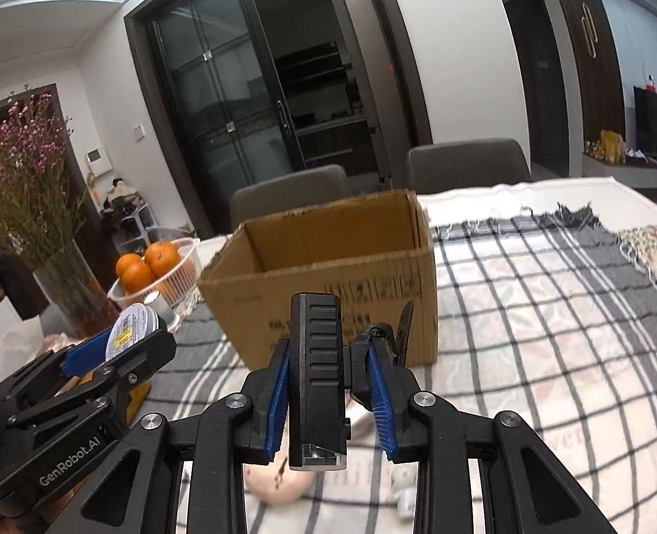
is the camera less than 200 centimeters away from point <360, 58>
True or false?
True
